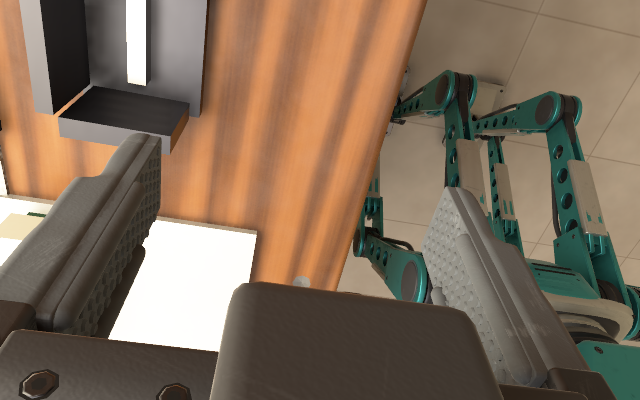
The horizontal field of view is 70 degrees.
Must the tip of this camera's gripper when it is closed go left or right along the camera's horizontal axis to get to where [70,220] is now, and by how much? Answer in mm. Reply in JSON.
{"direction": "left", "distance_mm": 50}

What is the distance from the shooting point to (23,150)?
0.486 m

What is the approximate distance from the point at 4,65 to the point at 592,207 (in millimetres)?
808

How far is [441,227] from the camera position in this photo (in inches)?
6.06

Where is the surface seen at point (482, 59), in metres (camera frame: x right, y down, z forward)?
(0.438, -0.379, 1.226)

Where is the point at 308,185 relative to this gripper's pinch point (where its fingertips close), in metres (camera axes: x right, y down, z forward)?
(-0.007, -0.015, 0.360)

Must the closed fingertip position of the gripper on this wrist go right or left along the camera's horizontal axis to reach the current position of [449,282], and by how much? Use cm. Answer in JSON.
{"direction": "right", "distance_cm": 4.6}

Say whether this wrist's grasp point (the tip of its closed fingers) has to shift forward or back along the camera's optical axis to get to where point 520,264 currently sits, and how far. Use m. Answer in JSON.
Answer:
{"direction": "back", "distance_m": 0.033}

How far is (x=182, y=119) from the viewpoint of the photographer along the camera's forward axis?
42.2cm

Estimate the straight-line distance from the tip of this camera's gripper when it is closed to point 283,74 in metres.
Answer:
0.315

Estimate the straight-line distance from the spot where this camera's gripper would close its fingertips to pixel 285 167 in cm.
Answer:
34.9

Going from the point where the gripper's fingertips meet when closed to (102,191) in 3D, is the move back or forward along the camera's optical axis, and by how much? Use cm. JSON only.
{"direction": "back", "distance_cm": 4.5}

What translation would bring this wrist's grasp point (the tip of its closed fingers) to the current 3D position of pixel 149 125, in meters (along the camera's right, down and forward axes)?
(-0.140, -0.063, 0.232)

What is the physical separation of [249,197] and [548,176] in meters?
1.216

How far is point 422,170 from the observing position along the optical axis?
141.4 cm

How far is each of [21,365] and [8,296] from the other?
0.084 feet

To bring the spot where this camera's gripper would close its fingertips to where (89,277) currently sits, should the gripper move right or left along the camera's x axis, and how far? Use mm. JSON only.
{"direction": "left", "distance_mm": 41}

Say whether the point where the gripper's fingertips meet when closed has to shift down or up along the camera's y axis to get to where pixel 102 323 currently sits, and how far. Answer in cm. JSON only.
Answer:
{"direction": "down", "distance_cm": 3.1}

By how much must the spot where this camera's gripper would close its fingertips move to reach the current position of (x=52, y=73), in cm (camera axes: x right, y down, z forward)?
(-20.4, -9.8, 19.9)

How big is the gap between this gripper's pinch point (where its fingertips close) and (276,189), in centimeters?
36.5
